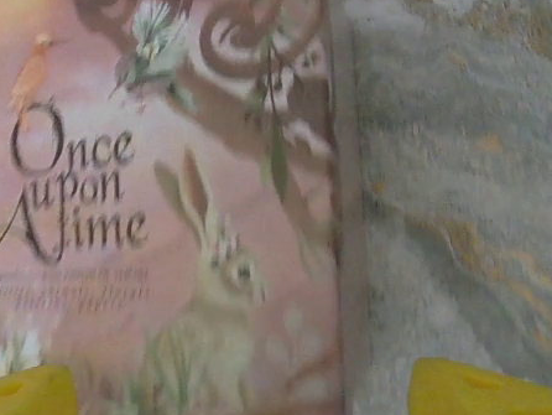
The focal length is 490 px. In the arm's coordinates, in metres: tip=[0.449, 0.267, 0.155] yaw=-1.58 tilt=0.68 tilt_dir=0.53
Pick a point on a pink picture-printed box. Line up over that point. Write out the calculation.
Pink picture-printed box: pixel (90, 174)
Going straight down, the gripper lands at: (307, 344)
Offset right in the image ≈ -0.075 m
Offset up in the image ≈ 0.055 m
Image right, in the arm's axes = (cos(yaw), sin(yaw)) = (cos(-1.58), sin(-1.58)) = (-0.009, -1.000)
Image up, in the arm's axes = (-sin(yaw), cos(yaw)) = (1.000, -0.009)
Move = offset right × image right + offset up × image up = -0.075 × (-0.009, -1.000) + 0.055 × (1.000, -0.009) = (0.056, 0.075) m
Goal = tip + move = (0.449, 0.267) + (0.056, 0.075) = (0.505, 0.342) m
Distance to move = √(0.056² + 0.075²) = 0.094 m
Lined up before moving (within 0.02 m)? 0.094 ≥ 0.02, so no
